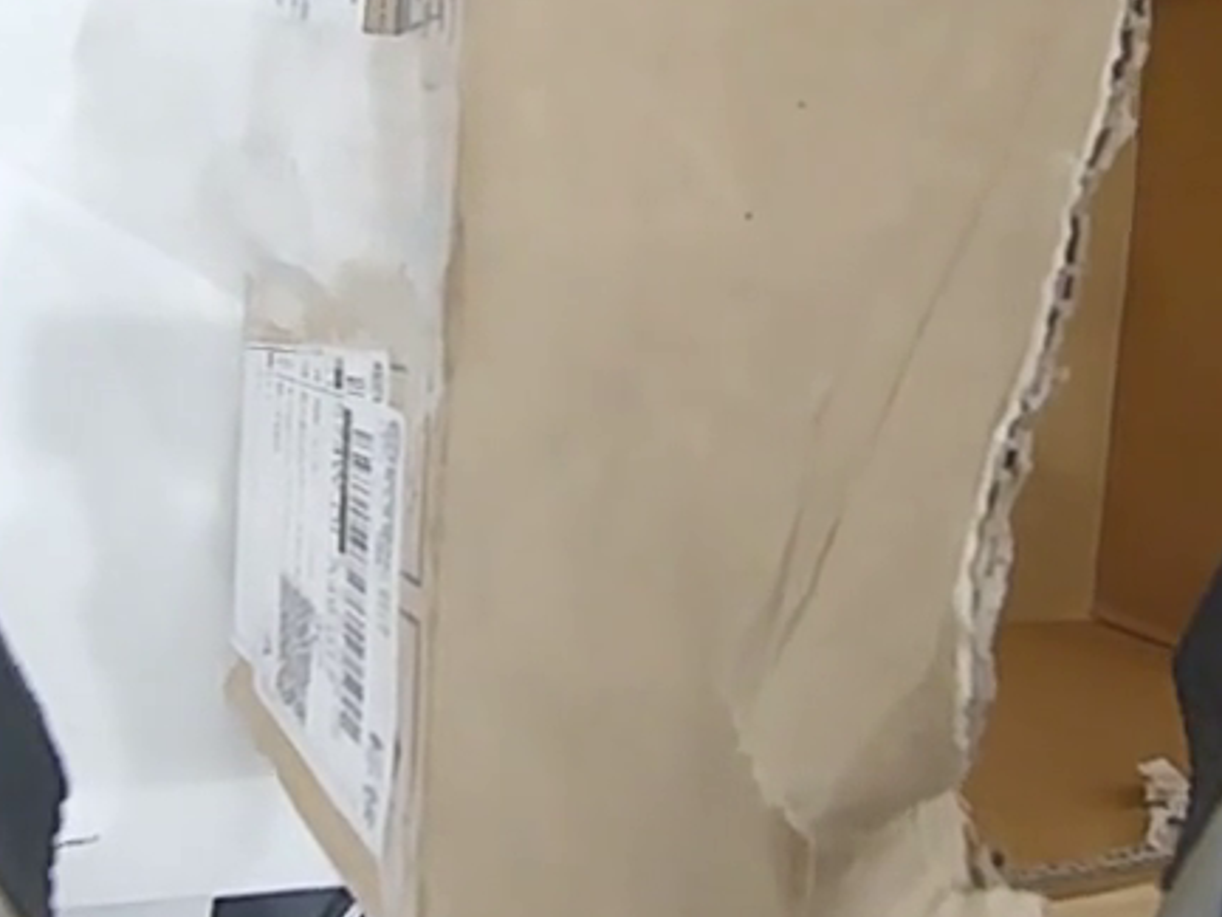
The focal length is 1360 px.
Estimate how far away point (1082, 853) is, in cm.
27.2
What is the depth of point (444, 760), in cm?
19.2
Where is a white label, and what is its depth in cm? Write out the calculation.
Location: (328, 455)
Endpoints: (312, 772), (327, 351)
Apparent span = √((327 − 312)² + (772 − 351)²) = 421 px
Actual span ≈ 8.1 cm
Distance from the camera = focal length × actual span / apparent span = 1360 × 8.1 / 421 = 26.2 cm
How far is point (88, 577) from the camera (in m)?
0.333
